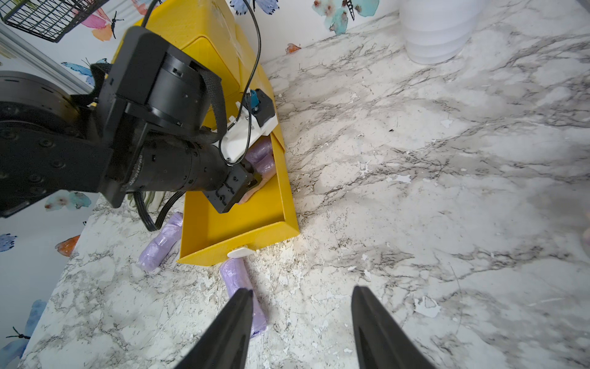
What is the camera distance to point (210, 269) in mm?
365

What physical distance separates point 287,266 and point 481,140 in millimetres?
323

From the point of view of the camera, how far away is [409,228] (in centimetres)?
27.6

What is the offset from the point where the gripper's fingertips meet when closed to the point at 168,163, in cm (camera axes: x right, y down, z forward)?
(-11.1, -6.7, 8.3)

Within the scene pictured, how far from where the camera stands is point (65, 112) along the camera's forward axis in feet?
0.409

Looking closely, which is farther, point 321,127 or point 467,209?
point 321,127

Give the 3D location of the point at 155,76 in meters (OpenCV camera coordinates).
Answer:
(-0.105, -0.074, 0.153)

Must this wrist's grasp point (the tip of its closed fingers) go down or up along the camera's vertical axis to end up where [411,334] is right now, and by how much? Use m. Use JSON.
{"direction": "down", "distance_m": 0.107}

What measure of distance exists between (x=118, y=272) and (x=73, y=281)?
158mm

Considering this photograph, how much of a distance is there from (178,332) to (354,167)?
0.385m

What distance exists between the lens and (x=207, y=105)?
0.594ft

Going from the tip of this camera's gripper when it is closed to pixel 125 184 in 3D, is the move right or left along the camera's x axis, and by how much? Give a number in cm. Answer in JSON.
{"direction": "left", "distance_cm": 13.5}

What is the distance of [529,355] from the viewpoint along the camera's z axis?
0.194 metres

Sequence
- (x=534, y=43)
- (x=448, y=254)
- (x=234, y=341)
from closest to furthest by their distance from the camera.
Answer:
1. (x=234, y=341)
2. (x=448, y=254)
3. (x=534, y=43)

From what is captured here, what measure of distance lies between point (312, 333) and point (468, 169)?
0.289 metres

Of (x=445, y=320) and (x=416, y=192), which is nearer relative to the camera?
(x=445, y=320)

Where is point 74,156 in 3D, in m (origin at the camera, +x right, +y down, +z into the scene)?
(-0.137, -0.015, 0.128)

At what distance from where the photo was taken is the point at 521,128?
276 millimetres

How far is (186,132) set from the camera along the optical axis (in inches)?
6.90

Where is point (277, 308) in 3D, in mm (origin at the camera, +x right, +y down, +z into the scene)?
(-28, 167, 296)

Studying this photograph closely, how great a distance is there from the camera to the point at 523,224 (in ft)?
0.769

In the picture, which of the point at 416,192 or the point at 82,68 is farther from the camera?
the point at 82,68

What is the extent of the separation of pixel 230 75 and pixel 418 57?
33.1 cm

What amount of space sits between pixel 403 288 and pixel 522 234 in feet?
0.465

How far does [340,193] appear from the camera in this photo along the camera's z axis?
1.090 ft

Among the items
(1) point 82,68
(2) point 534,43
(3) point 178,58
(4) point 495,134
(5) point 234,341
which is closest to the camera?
(5) point 234,341

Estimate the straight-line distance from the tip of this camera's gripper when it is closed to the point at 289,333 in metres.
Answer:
0.227
